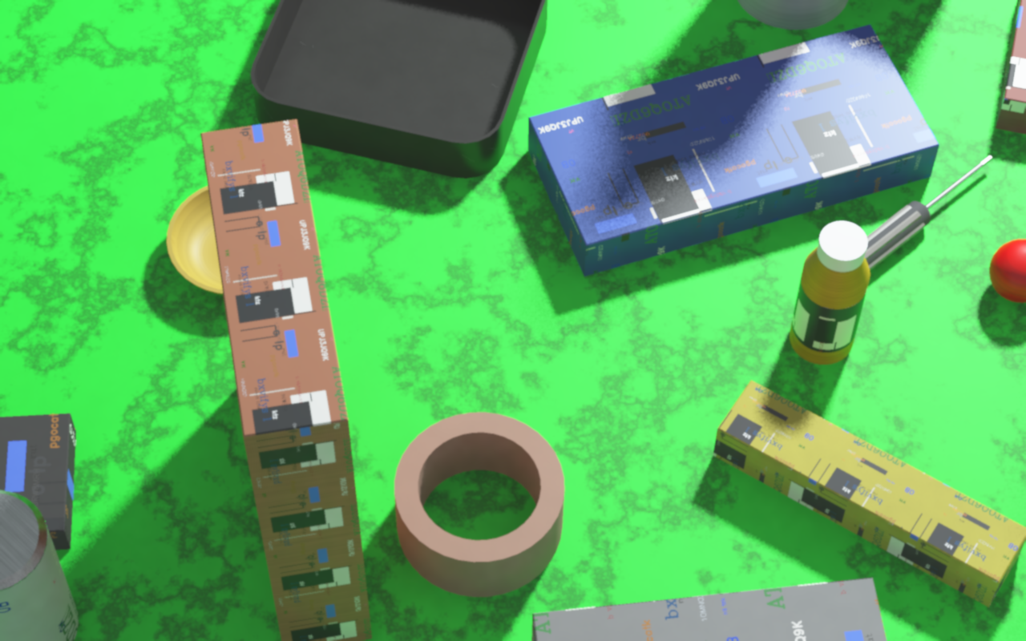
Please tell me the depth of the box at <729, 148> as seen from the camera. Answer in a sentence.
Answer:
The camera is 1.53 m from the box at <729, 148>.
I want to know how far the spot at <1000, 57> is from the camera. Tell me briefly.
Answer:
1.63 m from the camera.
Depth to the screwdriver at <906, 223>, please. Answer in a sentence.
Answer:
Its depth is about 1.52 m.
